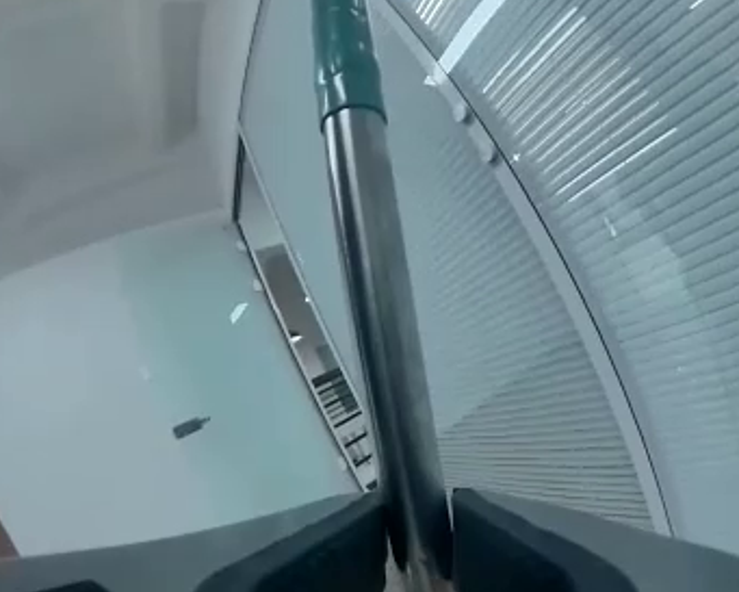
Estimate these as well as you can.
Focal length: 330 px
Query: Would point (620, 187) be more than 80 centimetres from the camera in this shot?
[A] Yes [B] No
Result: B
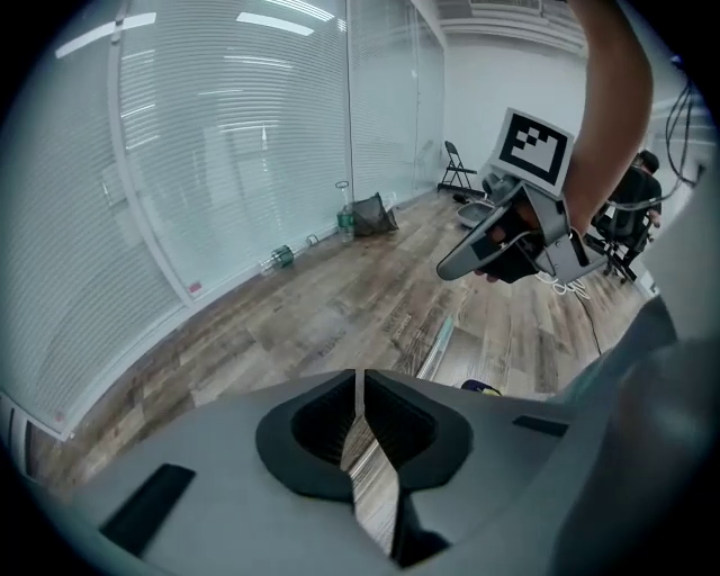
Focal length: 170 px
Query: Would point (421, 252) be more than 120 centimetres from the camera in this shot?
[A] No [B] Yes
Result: A
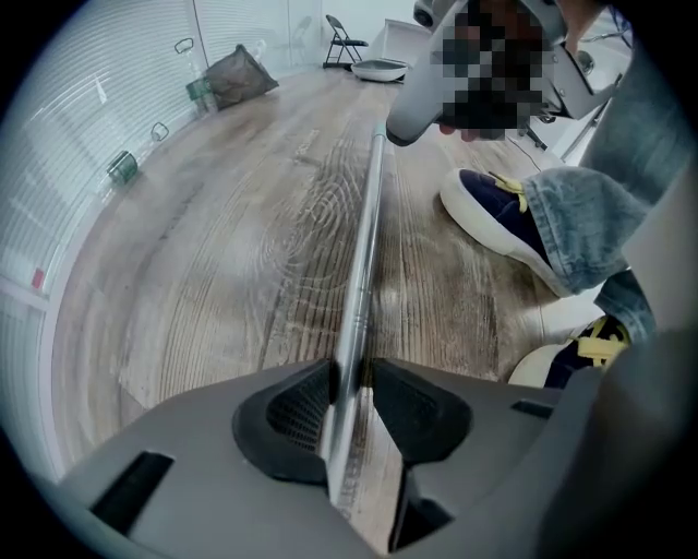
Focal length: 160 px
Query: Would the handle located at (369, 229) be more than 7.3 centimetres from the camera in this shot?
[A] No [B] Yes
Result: B
